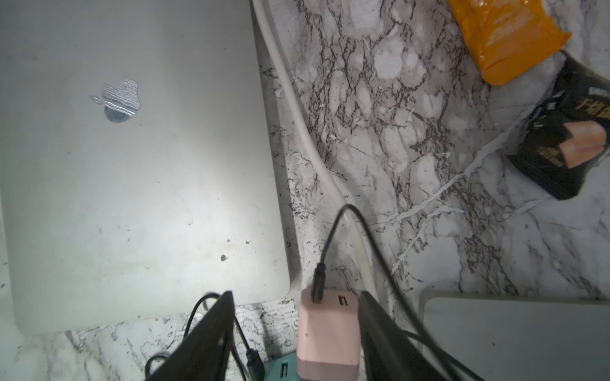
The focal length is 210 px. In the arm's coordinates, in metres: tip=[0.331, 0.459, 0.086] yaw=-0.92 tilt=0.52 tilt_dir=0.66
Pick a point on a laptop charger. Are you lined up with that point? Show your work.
Laptop charger: pixel (329, 327)
Spot straight below the gripper: (299, 260)
Offset right in the picture: about 0.018 m
Offset up in the picture: about -0.029 m
Picture right, in the arm's axes = (cos(yaw), sin(yaw)) = (cos(-0.92), sin(-0.92)) = (0.606, -0.796)
Picture up, in the arm's axes = (-sin(yaw), cos(yaw)) = (0.796, 0.606)
Move = offset right * picture right + offset up * picture up = 0.018 * (0.606, -0.796) + (-0.029) * (0.796, 0.606) = (-0.012, -0.032) m
Target = tip + move = (0.331, 0.459) + (-0.012, -0.032) = (0.319, 0.427) m
Distance to move = sqrt((-0.012)^2 + (-0.032)^2) = 0.034 m
Lined up (within 0.02 m)? 0.034 >= 0.02, so no
